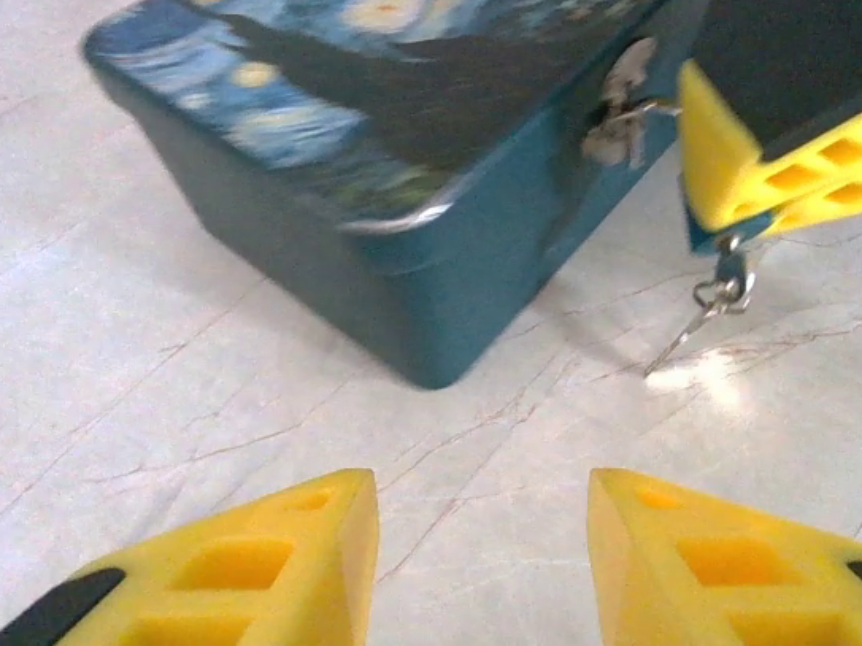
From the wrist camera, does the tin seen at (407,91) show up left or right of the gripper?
Left.

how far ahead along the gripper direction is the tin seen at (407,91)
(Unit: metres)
0.085 m.

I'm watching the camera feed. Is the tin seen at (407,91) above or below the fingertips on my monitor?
Above.

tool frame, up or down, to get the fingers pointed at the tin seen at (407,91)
Up.

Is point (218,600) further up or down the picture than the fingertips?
Down.

